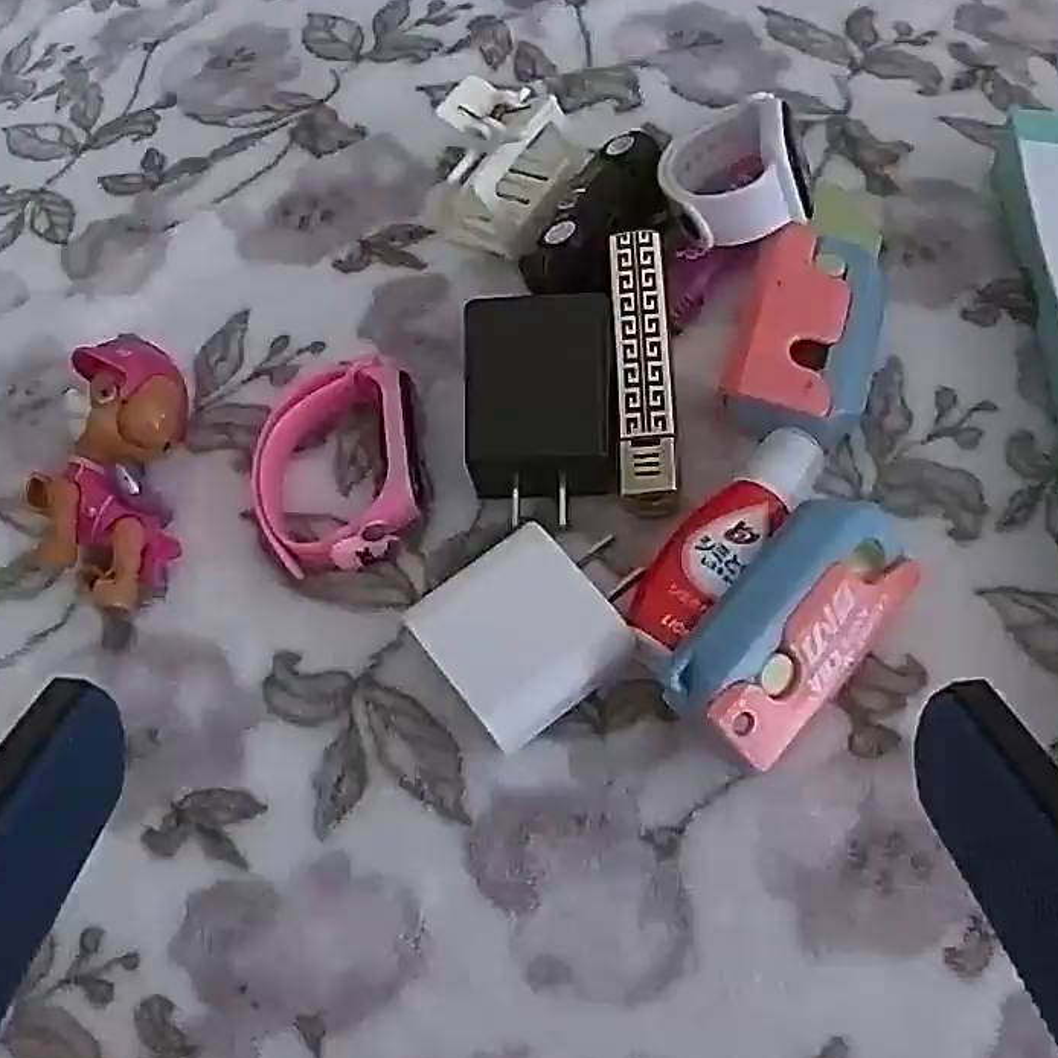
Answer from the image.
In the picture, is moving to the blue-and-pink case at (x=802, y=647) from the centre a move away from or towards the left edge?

Away from

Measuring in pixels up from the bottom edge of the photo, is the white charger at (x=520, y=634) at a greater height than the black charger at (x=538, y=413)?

No

